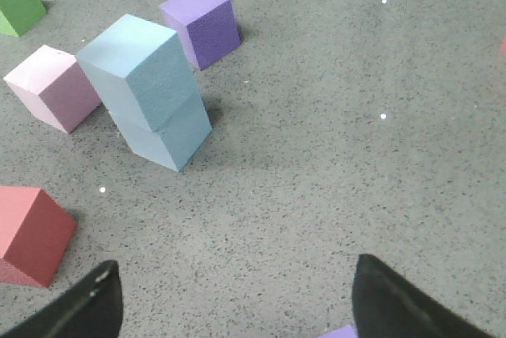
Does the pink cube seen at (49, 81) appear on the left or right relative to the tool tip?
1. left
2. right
1
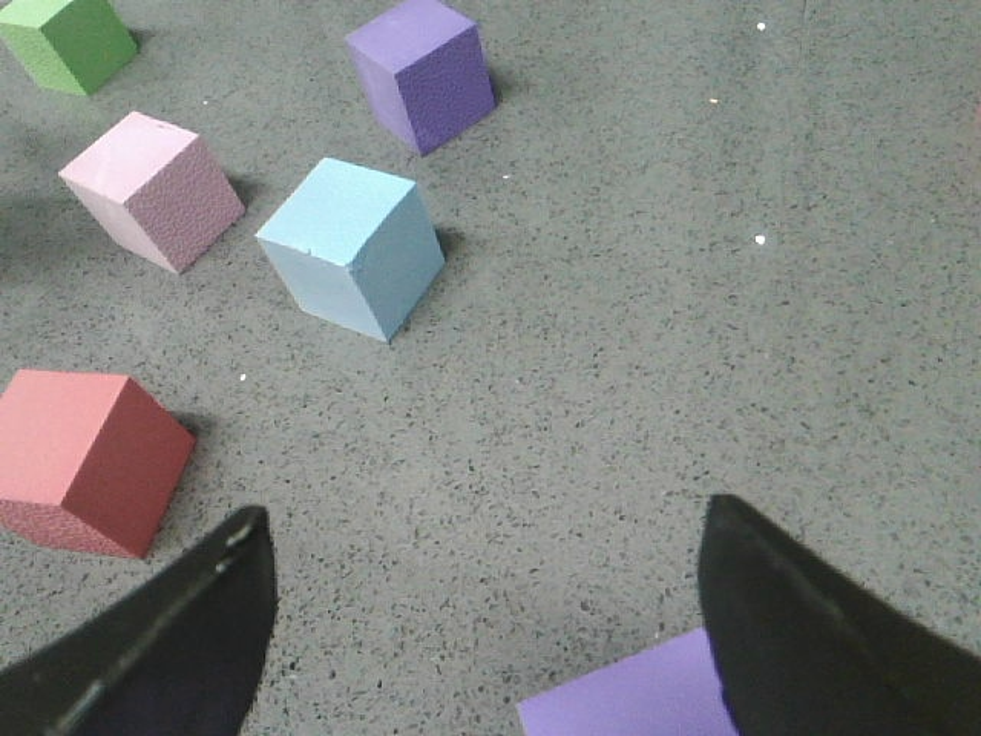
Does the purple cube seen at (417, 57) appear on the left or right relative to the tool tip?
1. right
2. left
2
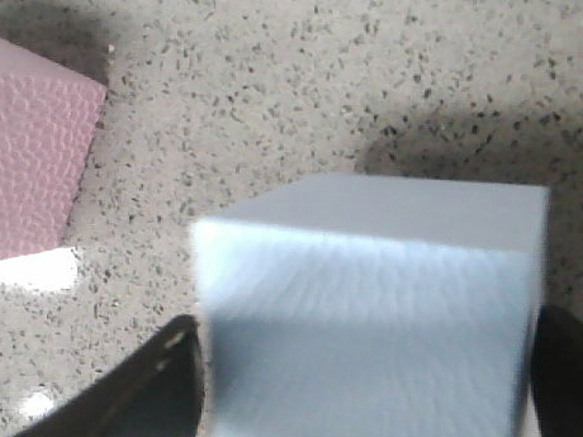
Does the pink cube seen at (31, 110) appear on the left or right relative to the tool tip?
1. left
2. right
1
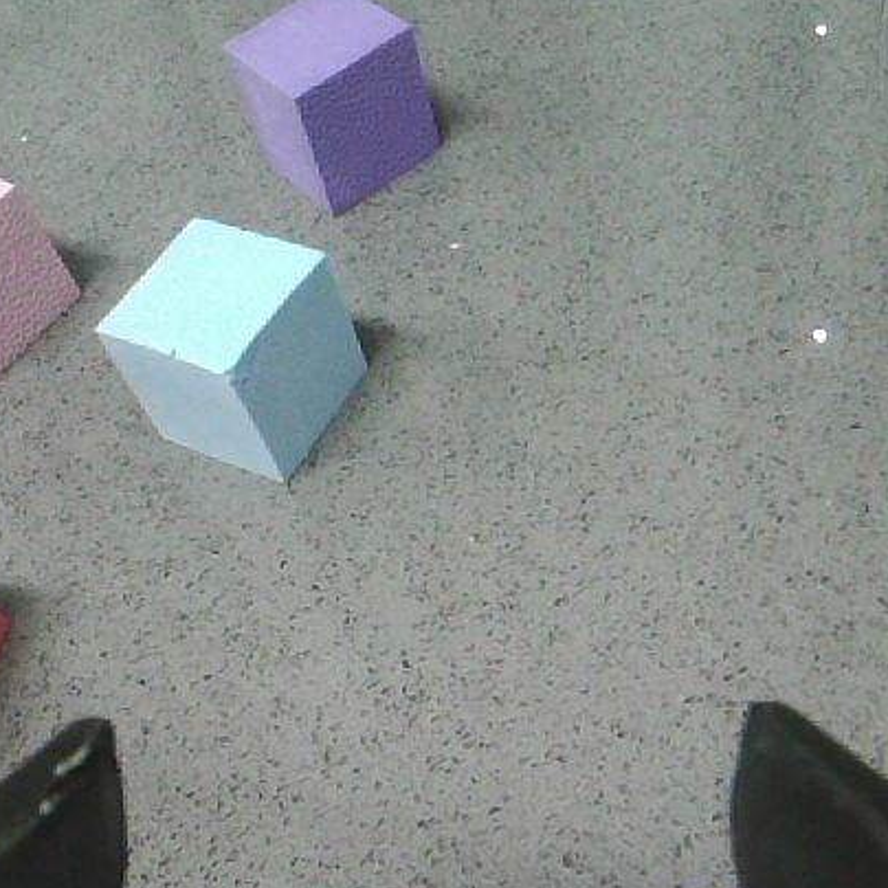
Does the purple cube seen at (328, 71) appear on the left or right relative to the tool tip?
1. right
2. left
2
